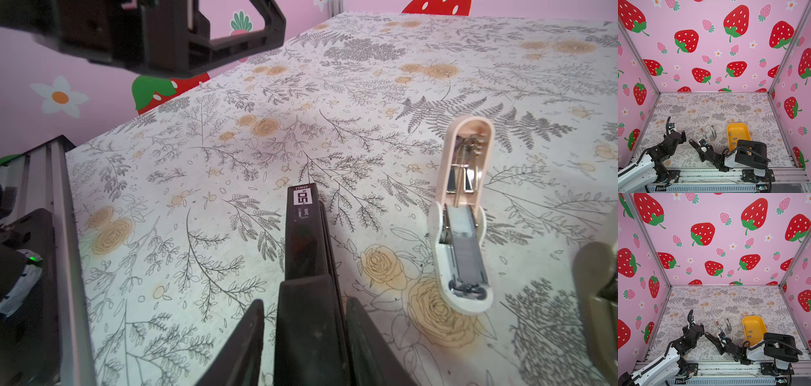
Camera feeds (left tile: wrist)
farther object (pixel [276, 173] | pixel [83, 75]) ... Pixel [83, 75]
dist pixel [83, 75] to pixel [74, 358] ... 42.8 cm
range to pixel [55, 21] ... 6.7 cm
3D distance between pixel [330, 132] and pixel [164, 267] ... 21.5 cm
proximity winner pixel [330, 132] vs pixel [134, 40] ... Pixel [134, 40]
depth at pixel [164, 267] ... 18.5 cm
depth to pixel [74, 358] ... 14.9 cm
